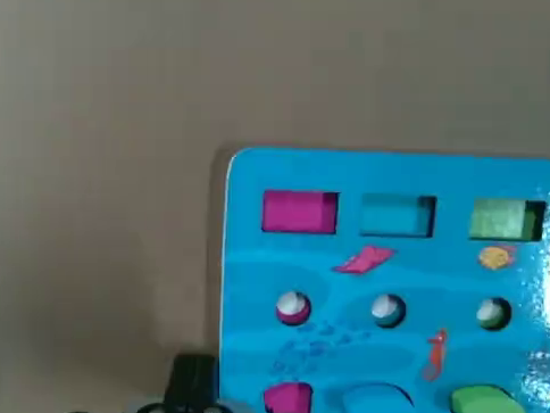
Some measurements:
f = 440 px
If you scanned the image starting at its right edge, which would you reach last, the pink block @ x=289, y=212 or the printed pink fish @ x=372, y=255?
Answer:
the pink block
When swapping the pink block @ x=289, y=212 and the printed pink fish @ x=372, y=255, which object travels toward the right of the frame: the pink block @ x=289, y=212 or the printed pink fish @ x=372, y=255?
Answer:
the pink block
